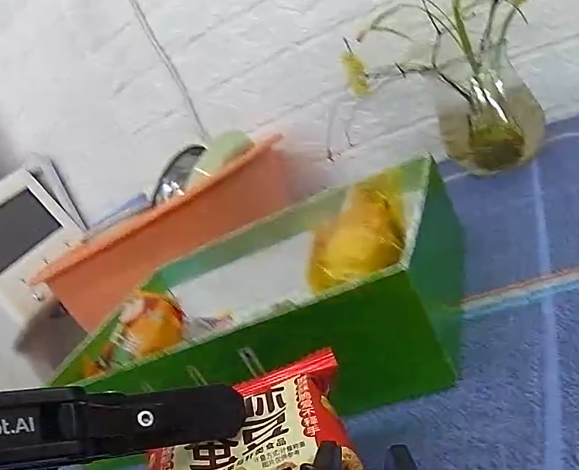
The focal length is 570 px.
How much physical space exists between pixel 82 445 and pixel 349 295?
0.469 feet

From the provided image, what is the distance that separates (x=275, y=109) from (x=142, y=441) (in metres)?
0.633

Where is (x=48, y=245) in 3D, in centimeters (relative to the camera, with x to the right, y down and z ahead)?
(-38.3, 0.6, 85.8)

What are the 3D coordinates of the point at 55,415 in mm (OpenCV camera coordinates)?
(-66, 48, 145)

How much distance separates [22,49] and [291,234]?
66.2cm

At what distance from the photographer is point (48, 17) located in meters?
0.809

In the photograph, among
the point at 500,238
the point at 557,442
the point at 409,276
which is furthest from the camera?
the point at 500,238

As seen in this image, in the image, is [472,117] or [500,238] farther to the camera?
[472,117]

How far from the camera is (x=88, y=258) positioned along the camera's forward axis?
0.596 metres

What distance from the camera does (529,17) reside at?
23.22 inches

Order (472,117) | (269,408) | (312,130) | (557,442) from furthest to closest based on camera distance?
(312,130) → (472,117) → (557,442) → (269,408)

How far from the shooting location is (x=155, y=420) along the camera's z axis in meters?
0.162

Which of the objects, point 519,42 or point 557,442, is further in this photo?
point 519,42

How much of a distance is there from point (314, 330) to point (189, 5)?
60.3cm

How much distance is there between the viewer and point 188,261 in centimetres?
51.8

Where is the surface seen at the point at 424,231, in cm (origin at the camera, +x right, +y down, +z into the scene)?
(7.1, -0.2, 29.8)

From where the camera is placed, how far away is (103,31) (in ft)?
2.587

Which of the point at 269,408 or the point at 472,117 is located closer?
the point at 269,408

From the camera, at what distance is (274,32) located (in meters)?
0.707

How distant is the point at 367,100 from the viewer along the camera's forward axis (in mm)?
702

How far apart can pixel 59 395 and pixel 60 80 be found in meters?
0.820

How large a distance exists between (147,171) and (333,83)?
32.4 centimetres

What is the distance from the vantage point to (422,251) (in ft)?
0.918
